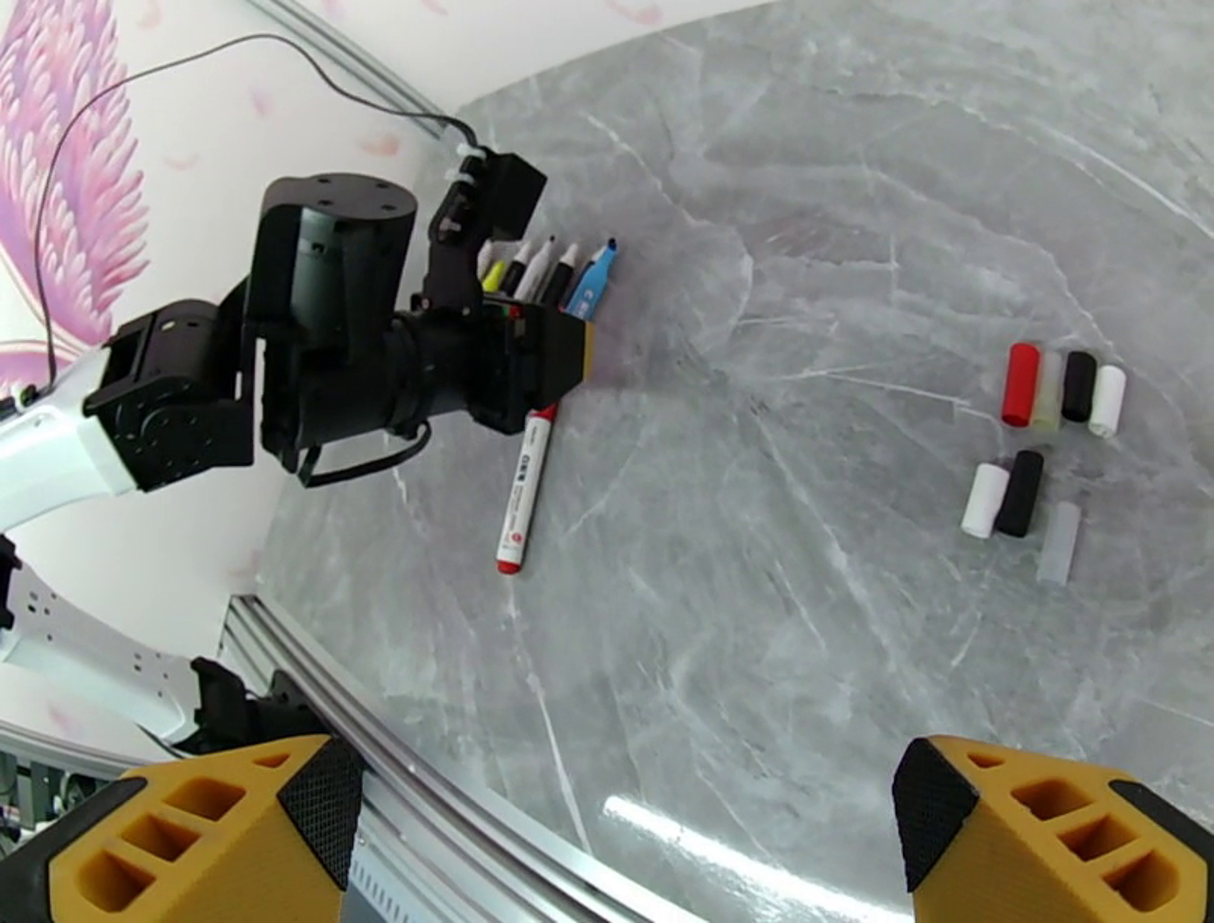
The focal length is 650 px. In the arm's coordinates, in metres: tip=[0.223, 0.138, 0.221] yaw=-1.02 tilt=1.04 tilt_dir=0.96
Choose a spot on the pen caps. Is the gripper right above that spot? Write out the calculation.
Pen caps: at (1047, 396)
Where the gripper would land: (898, 739)
Offset right in the picture ≈ 0.100 m
Offset up in the picture ≈ 0.138 m
Picture right, in the arm's axes = (cos(yaw), sin(yaw)) = (cos(-1.02), sin(-1.02)) = (0.523, -0.852)
Picture up, in the arm's axes = (-sin(yaw), cos(yaw)) = (0.852, 0.523)
Move = offset right × picture right + offset up × picture up = 0.100 × (0.523, -0.852) + 0.138 × (0.852, 0.523) = (0.170, -0.013) m
Goal = tip + move = (0.223, 0.138) + (0.170, -0.013) = (0.393, 0.125) m
Distance to move = √(0.170² + (-0.013)²) = 0.170 m
Lined up (within 0.02 m)? 0.170 ≥ 0.02, so no
